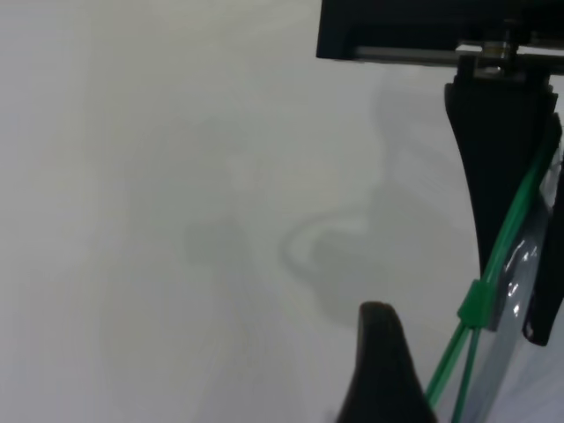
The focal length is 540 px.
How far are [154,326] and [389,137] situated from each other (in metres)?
0.23

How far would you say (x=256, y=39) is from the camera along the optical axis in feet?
1.56

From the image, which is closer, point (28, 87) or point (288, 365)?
point (288, 365)

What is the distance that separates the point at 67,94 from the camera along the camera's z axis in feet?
1.56

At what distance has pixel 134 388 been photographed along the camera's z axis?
1.182 ft

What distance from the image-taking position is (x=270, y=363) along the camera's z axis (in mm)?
356

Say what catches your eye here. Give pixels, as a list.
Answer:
- green zipper (494,274)

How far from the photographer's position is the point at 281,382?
1.148 feet

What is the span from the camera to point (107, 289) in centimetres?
39.3

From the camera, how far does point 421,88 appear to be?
436 millimetres

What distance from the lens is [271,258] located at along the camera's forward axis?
38.7 centimetres

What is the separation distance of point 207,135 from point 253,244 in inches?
4.15

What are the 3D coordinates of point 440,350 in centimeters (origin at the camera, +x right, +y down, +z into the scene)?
(9.7, 8.5, 34.8)

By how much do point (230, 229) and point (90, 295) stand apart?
11.1 centimetres

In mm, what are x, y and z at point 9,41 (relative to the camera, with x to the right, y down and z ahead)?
(-260, -165, 509)

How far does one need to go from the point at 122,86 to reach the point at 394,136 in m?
0.24
